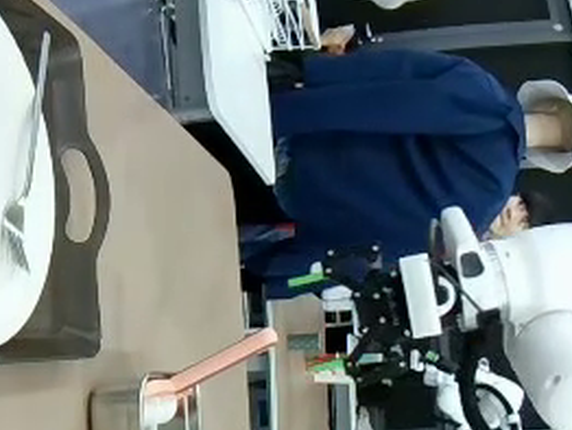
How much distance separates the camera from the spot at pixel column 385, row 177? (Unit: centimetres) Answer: The spot at pixel column 385, row 177 has a depth from the camera of 206.1 cm.
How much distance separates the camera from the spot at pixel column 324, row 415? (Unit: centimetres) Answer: The spot at pixel column 324, row 415 has a depth from the camera of 297.6 cm.
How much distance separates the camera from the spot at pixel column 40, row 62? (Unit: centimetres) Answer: The spot at pixel column 40, row 62 has a depth from the camera of 60.2 cm.
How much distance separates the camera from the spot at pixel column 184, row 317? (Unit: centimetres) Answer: The spot at pixel column 184, row 317 has a depth from the camera of 99.2 cm.
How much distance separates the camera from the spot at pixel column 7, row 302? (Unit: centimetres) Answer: The spot at pixel column 7, row 302 has a depth from the camera of 51.7 cm.
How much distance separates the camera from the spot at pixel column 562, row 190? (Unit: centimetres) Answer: The spot at pixel column 562, row 190 has a depth from the camera of 413.5 cm.
